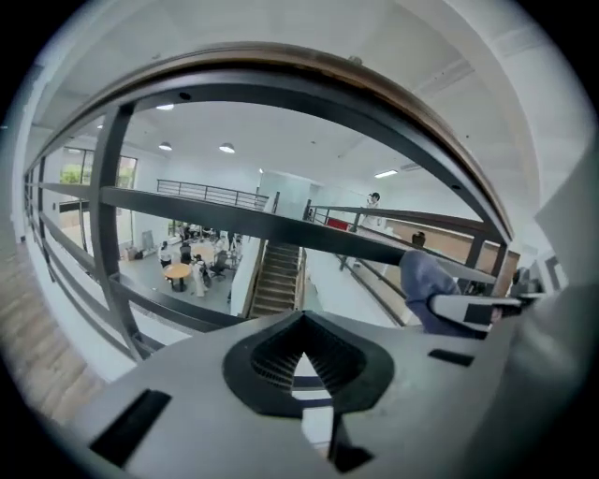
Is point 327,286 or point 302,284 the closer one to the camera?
point 327,286

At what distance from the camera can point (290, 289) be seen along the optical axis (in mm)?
4405

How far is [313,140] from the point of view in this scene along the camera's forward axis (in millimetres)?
4956

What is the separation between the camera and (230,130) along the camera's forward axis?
182.00 inches

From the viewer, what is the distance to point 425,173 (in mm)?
4153

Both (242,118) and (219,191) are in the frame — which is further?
(219,191)

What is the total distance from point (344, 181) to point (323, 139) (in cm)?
225.8

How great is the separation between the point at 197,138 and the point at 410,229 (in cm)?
985.8

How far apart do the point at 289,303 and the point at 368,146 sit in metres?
5.849

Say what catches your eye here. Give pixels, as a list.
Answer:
- cloth (423, 282)

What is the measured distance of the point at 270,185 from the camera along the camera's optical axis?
7.525 metres

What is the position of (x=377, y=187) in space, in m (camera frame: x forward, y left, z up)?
(6.366, -3.756, 2.735)

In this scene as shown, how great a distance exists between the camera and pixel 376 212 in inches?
56.02

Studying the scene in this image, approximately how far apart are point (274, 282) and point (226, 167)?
18.176 feet

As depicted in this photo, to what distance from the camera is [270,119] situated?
3.929 m

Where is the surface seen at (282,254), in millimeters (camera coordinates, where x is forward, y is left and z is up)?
(5183, 747, -476)

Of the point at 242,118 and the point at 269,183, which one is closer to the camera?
the point at 242,118

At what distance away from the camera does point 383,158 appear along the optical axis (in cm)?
453.7
